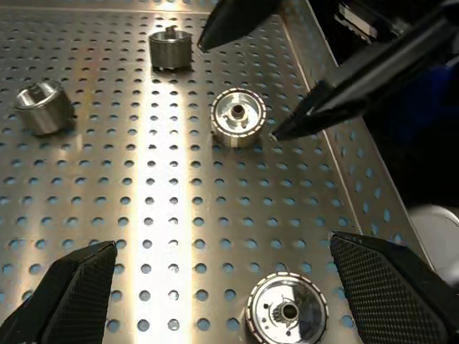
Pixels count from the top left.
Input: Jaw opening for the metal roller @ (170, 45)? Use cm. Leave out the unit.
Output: 3.3
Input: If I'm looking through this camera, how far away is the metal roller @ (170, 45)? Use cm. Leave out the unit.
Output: 26.1
